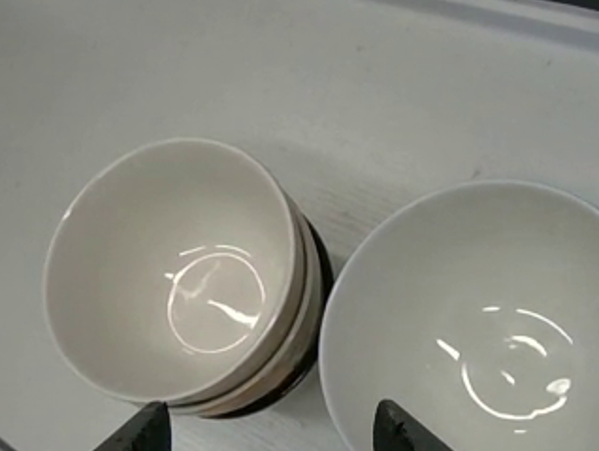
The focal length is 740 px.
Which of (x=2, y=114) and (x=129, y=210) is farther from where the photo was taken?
(x=2, y=114)

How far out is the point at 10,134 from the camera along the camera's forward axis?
1.697ft

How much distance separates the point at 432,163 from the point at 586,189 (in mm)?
77

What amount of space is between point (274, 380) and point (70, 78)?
0.944 feet

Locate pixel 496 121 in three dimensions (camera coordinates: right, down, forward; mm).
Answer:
(100, -52, 387)

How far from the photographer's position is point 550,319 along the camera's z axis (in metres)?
0.310

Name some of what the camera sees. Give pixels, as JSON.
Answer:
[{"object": "dark band", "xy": [326, 272]}]

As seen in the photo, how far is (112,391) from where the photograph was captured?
0.969ft

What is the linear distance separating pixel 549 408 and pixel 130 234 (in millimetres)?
207

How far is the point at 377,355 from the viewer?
0.294 meters

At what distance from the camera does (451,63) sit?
40.5cm

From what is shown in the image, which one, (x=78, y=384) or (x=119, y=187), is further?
(x=78, y=384)

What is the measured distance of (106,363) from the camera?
317 mm

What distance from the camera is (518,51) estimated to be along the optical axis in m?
0.392

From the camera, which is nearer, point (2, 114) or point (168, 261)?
point (168, 261)

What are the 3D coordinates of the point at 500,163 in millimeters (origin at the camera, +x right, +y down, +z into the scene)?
(100, -30, 380)

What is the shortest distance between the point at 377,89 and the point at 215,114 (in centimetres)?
10.1

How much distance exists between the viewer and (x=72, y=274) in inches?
13.19
